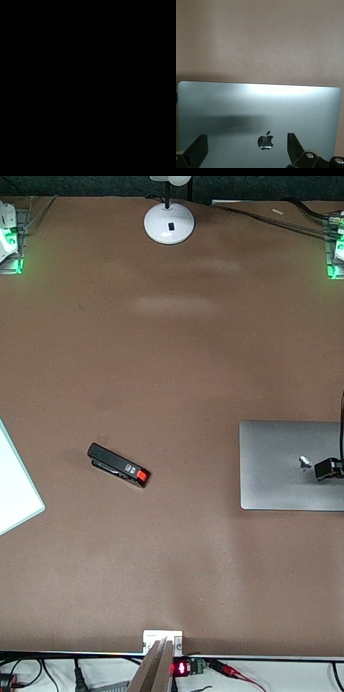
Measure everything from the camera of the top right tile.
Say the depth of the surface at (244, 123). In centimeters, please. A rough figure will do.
Around 24 centimeters.
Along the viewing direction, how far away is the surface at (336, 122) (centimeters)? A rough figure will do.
Around 28 centimeters.
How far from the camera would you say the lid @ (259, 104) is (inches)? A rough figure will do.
Around 10 inches.
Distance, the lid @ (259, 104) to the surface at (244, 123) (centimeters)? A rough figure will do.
Around 4 centimeters.
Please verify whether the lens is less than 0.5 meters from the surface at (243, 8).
Yes.
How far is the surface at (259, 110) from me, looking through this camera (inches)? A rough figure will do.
Around 10 inches.
